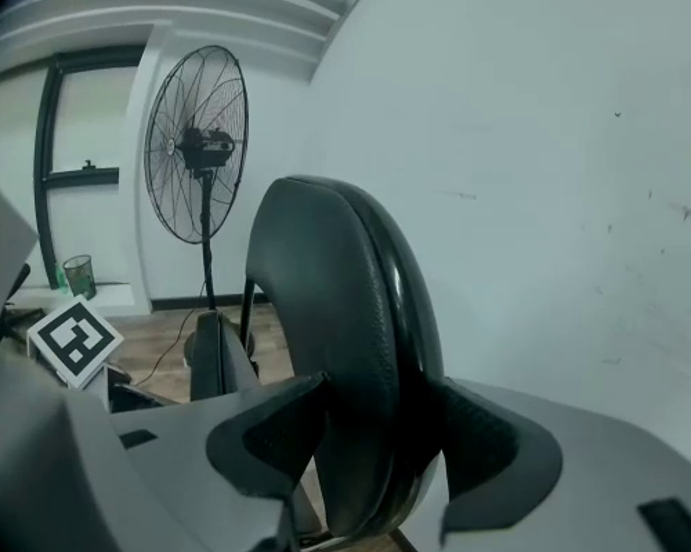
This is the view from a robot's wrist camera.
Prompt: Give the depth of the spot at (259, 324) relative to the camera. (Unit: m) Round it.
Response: 1.38m

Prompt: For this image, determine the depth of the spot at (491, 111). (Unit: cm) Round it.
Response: 20cm

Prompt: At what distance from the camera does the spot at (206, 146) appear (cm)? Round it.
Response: 68cm

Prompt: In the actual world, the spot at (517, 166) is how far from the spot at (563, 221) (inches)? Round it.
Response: 4in

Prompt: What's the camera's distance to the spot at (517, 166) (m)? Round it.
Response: 0.18m

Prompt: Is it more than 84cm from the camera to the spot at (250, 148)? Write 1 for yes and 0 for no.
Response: 1

